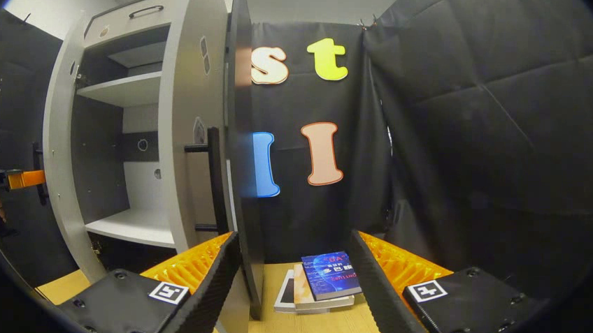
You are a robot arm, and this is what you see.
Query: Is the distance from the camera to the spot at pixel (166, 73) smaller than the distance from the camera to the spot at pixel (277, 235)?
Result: Yep
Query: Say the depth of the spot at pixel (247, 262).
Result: ~433 mm
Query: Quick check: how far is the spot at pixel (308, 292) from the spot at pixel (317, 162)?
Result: ~606 mm
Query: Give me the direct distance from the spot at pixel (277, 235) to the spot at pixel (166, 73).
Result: ~916 mm
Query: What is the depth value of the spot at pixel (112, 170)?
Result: ~557 mm
